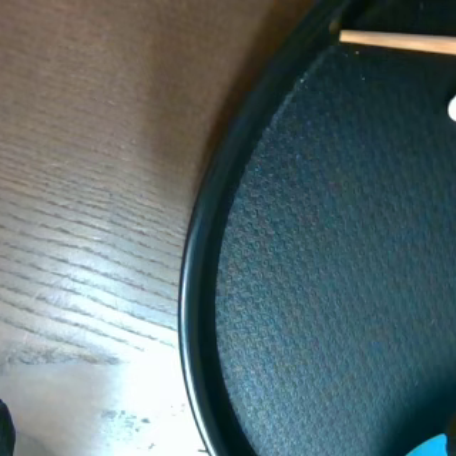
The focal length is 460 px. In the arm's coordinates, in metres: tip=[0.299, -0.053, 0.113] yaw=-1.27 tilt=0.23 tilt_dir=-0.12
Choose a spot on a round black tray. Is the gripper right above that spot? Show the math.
Round black tray: at (365, 312)
Going straight down, the gripper lands at: (206, 274)
Error right in the picture ≈ 0.077 m
Error up in the picture ≈ -0.024 m
Picture right, in the arm's axes = (cos(yaw), sin(yaw)) = (cos(-1.27), sin(-1.27)) = (0.296, -0.955)
Picture up, in the arm's axes = (-sin(yaw), cos(yaw)) = (0.955, 0.296)
Move = error right × picture right + error up × picture up = 0.077 × (0.296, -0.955) + (-0.024) × (0.955, 0.296) = (0.000, -0.081) m
Target = tip + move = (0.299, -0.053) + (0.000, -0.081) = (0.299, -0.134) m
Length of the move = √(0.000² + (-0.081)²) = 0.081 m
Lined up (within 0.02 m)? 0.081 ≥ 0.02, so no
